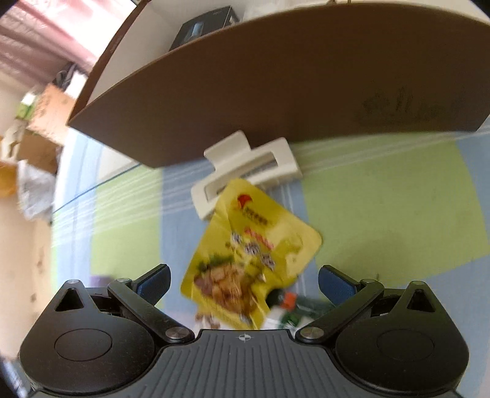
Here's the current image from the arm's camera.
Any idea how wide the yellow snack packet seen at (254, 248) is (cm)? 7.1
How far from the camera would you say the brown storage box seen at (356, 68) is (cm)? 9.3
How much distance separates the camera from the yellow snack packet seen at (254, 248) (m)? 0.165
